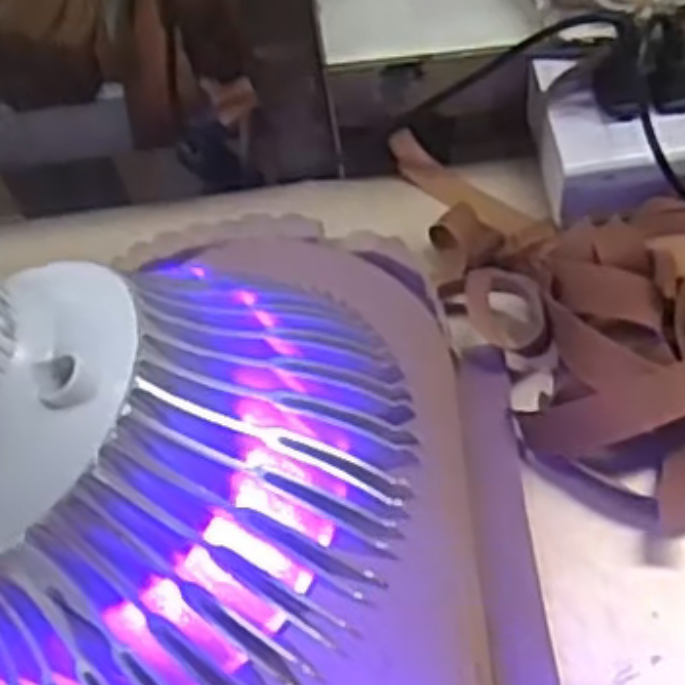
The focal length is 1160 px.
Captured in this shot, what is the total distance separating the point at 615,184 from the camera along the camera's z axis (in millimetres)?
494

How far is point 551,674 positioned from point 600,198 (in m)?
0.20

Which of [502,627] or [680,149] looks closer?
[502,627]

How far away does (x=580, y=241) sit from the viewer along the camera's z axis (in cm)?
47.1

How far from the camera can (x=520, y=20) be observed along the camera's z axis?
539mm

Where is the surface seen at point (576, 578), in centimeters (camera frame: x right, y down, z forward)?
(9.0, 9.0, 43.2)

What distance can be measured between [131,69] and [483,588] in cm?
28.0

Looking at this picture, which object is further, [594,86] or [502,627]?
[594,86]

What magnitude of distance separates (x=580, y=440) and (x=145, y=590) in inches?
12.24

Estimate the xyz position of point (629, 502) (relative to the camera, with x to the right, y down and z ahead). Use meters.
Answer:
(0.114, 0.063, 0.450)

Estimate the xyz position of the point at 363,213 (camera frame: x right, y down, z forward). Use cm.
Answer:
(1.0, -5.7, 52.7)

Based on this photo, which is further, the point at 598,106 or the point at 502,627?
the point at 598,106

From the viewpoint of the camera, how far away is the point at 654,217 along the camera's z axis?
18.92 inches

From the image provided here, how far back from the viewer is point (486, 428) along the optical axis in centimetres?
45.5

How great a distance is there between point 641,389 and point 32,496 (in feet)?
1.04

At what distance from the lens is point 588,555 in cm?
43.8

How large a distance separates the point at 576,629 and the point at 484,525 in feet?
0.17

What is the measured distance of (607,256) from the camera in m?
0.46

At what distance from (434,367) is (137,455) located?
0.961 feet

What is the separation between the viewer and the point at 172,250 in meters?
0.40

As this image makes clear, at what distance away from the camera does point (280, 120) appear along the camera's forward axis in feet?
1.70
